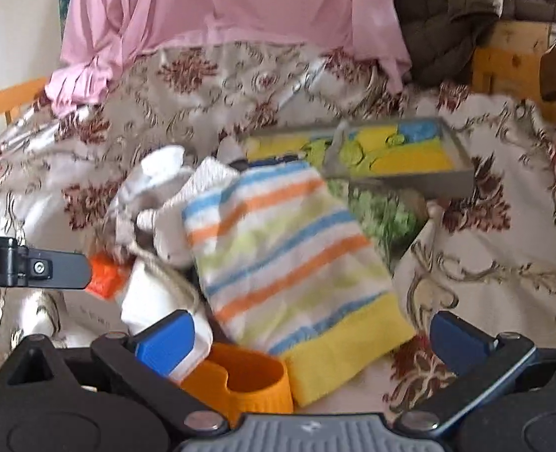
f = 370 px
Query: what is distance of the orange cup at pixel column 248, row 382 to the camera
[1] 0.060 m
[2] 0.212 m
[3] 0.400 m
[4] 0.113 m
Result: [2] 0.212 m
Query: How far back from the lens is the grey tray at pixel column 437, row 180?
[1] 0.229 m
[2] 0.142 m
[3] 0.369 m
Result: [3] 0.369 m
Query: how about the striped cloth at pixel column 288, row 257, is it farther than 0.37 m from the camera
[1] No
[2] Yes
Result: [1] No
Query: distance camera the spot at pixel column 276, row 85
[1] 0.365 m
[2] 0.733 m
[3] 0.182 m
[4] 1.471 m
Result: [2] 0.733 m
